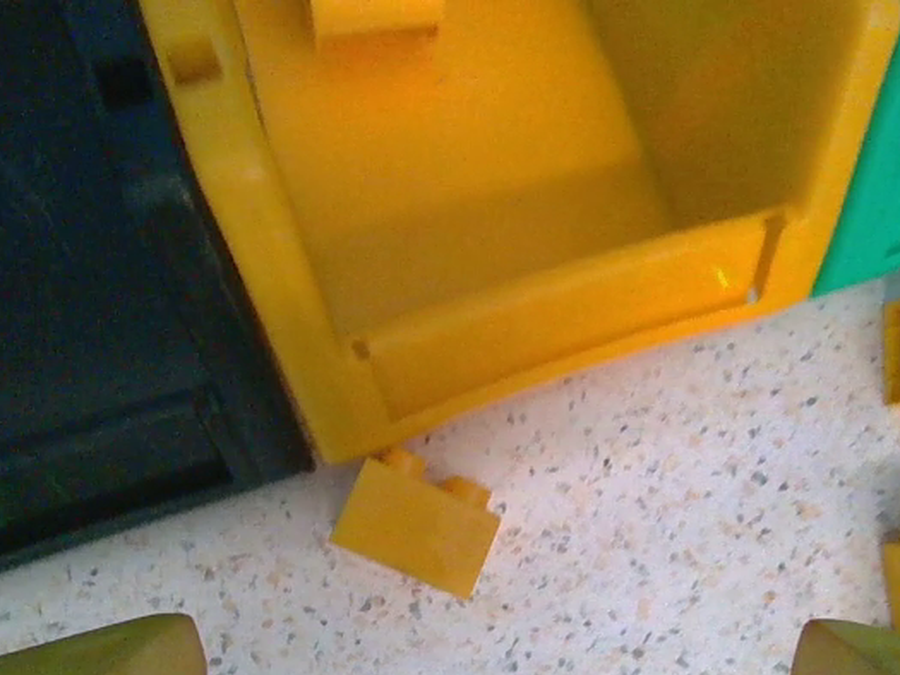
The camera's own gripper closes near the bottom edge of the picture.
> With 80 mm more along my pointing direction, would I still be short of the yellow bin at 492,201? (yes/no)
Yes
